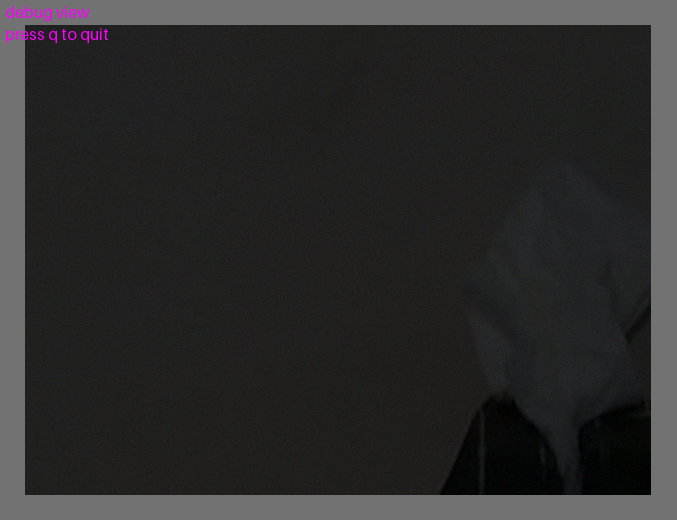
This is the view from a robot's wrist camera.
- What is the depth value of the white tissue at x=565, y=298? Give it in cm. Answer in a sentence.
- From the lens, the white tissue at x=565, y=298 is about 9.8 centimeters away.
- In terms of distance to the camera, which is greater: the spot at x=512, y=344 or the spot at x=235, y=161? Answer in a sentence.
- Of the spot at x=512, y=344 and the spot at x=235, y=161, the one with the larger depth is the spot at x=235, y=161.
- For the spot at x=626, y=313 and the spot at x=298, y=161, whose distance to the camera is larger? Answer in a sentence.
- Of the spot at x=626, y=313 and the spot at x=298, y=161, the one with the larger depth is the spot at x=298, y=161.
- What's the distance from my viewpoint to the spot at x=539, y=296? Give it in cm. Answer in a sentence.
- The spot at x=539, y=296 appears at a camera distance of 10.0 centimeters.
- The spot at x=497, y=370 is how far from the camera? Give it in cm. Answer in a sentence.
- The z-distance from the camera to the spot at x=497, y=370 is 9.8 centimeters.
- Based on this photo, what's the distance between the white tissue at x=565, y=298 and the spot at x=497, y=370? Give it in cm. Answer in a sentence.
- The actual distance between the white tissue at x=565, y=298 and the spot at x=497, y=370 is close to 1.0 centimeters.
